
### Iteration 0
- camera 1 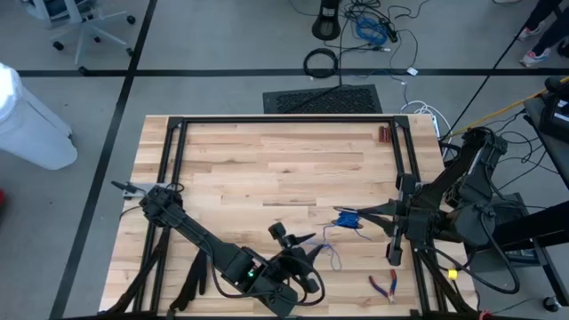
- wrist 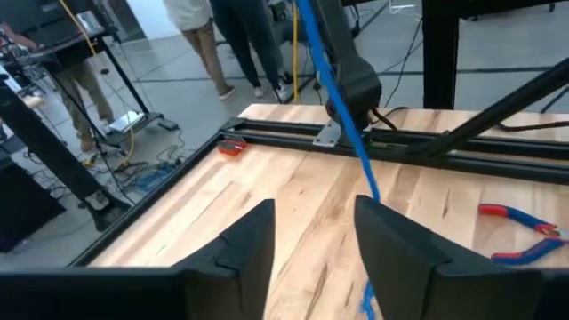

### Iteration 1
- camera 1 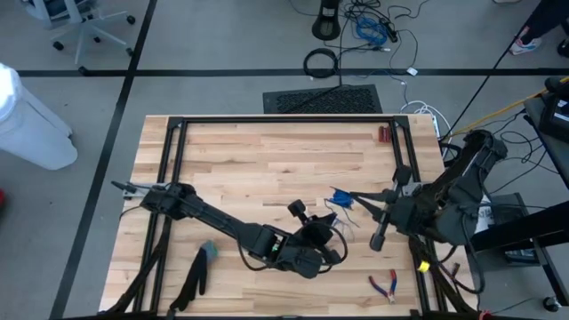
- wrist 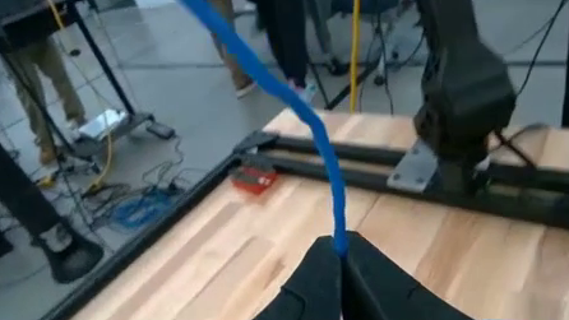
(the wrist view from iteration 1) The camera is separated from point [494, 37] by 2.48 metres.
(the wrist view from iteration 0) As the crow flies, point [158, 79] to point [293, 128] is 3.96 metres.
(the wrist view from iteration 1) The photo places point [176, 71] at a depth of 4.04 metres.
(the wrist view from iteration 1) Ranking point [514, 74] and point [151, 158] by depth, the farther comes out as point [151, 158].
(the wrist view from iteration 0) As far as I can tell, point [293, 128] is 0.68 metres from the camera.
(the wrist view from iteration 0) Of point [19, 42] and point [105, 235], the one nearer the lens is point [105, 235].
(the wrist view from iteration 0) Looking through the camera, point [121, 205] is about 1.98 metres away.
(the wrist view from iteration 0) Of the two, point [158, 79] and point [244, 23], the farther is point [158, 79].
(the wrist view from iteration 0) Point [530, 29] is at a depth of 2.30 metres.
